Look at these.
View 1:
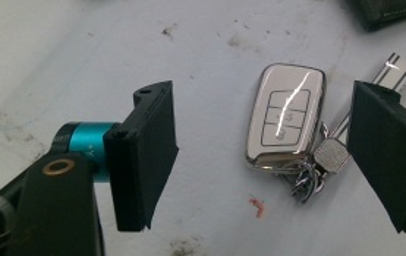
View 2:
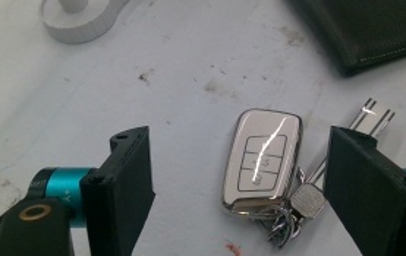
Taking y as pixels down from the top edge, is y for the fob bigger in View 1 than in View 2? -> no
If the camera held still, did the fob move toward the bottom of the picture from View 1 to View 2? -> yes
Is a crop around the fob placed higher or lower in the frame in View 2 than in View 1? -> lower
